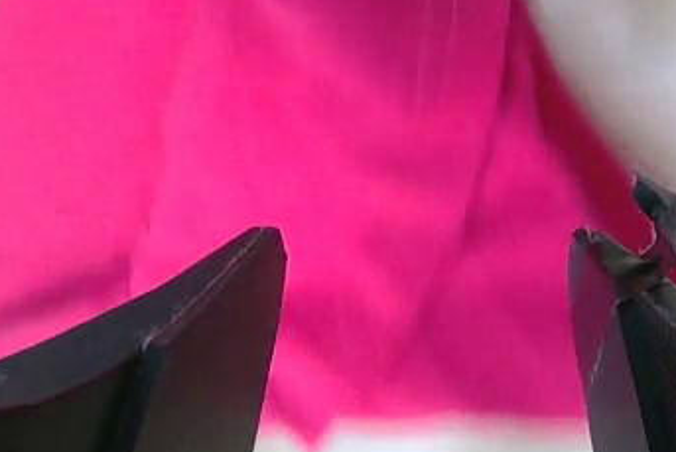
<question>Should the end effector go left or right so it's aligned with the cloth at (265, 22)?
A: left
B: right</question>
<answer>A</answer>
<question>How far is the cloth at (265, 22) from me, looking through this camera?
A: 0.214 metres
B: 0.144 metres</question>
<answer>A</answer>
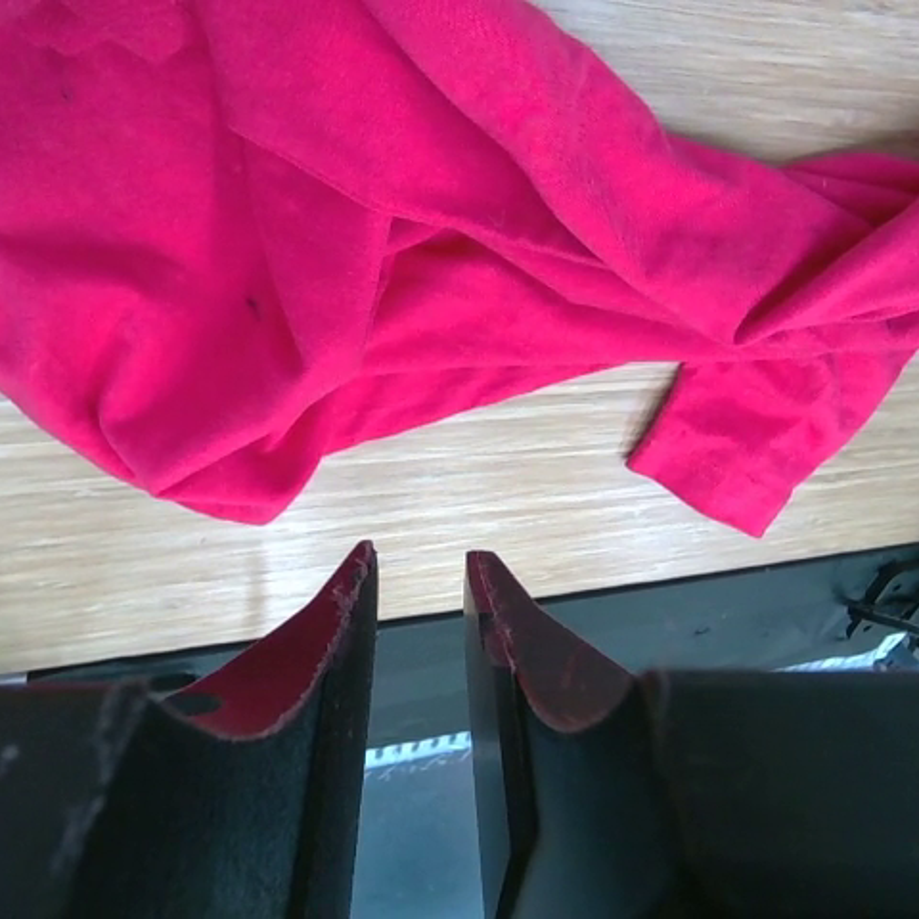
<question>Should the end effector go left or right so it's aligned with the pink cloth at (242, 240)?
A: left
B: right</question>
<answer>A</answer>
<question>How far is the pink cloth from me, looking through this camera?
A: 0.224 metres
B: 0.120 metres</question>
<answer>A</answer>
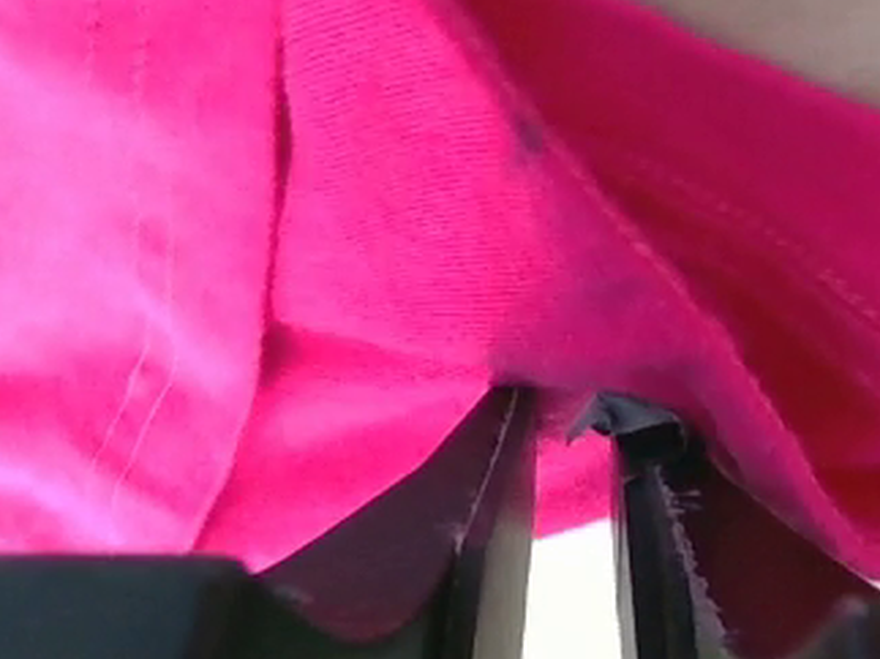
<question>Should the end effector go left or right so it's aligned with the cloth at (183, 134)?
A: left
B: right</question>
<answer>A</answer>
<question>How far is the cloth from me, looking through this camera?
A: 0.138 metres
B: 0.260 metres</question>
<answer>A</answer>
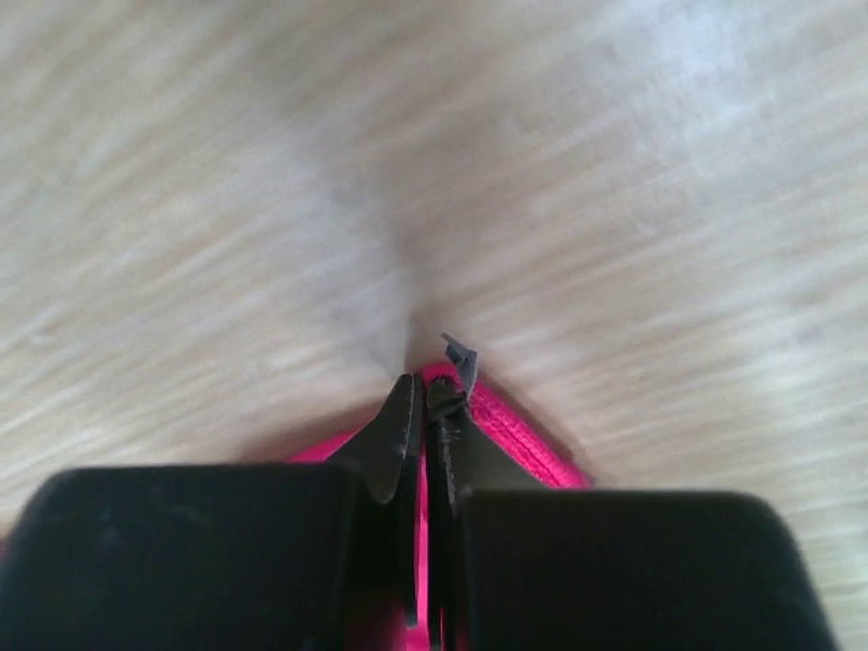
<question>Should the end effector go left or right so it's aligned with the small grey tag?
A: right
B: left</question>
<answer>A</answer>
<question>How far is the small grey tag from me, looking through this camera?
A: 0.218 metres
B: 0.142 metres
C: 0.092 metres
D: 0.060 metres</question>
<answer>B</answer>
